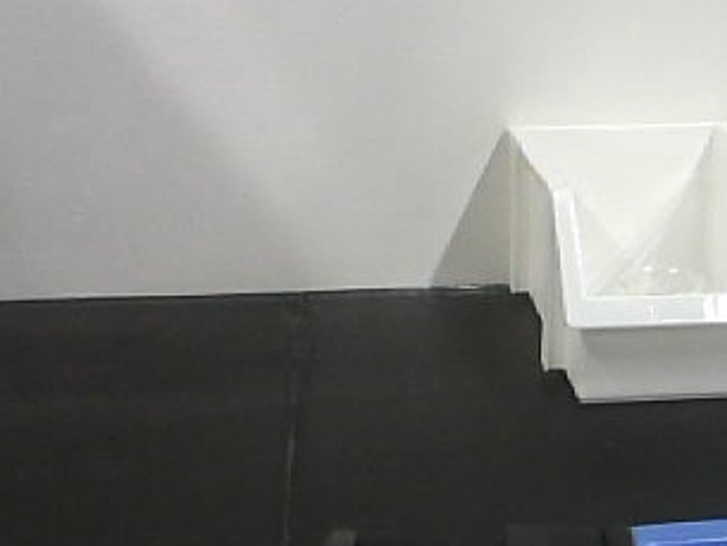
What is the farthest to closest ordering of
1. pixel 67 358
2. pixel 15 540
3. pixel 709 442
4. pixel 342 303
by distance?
pixel 342 303
pixel 67 358
pixel 709 442
pixel 15 540

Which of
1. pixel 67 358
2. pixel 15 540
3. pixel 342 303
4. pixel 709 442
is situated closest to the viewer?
pixel 15 540

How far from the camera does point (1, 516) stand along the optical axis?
53.7 cm

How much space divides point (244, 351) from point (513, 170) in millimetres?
211

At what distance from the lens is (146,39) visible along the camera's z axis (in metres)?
0.750

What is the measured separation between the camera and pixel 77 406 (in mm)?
649

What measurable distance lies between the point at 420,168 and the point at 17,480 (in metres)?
0.339

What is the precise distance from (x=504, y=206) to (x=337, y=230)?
11.5cm

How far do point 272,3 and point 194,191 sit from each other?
0.432 ft

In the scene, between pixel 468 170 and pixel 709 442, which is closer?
pixel 709 442

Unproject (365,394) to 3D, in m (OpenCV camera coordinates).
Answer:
(0.001, 0.069, 0.663)

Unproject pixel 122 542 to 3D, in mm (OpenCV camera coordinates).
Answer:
(-103, 117, 516)

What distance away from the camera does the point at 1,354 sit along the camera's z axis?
71.7 cm

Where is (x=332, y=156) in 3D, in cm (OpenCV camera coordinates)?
(-2.0, -7.7, 78.1)

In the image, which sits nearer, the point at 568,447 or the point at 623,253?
the point at 568,447

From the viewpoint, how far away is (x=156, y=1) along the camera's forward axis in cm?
74.3

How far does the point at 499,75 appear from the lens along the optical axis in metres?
0.770

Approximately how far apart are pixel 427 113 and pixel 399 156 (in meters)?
0.034

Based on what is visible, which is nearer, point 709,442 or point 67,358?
point 709,442

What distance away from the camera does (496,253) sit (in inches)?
31.88

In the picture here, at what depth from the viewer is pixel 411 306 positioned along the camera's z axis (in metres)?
0.780

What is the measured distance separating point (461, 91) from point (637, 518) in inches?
13.80

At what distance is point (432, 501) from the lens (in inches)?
21.32
